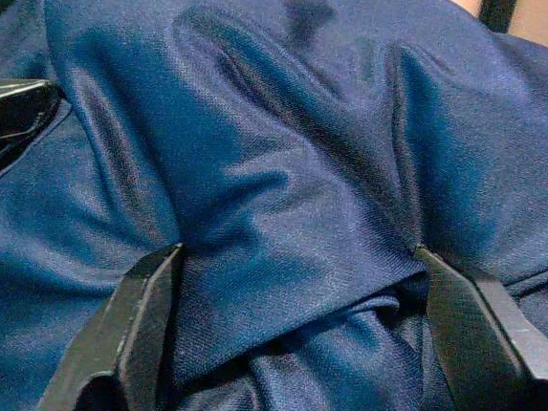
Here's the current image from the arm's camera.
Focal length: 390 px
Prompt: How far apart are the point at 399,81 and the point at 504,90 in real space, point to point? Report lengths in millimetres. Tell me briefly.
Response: Somewhere around 32 millimetres.

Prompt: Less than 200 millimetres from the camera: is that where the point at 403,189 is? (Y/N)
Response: Y

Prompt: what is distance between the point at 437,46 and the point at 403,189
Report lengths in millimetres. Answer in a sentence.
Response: They're about 54 millimetres apart.

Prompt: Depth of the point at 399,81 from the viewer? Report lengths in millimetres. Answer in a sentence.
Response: It's 116 millimetres away.

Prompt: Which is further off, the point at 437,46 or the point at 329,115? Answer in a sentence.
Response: That would be the point at 437,46.

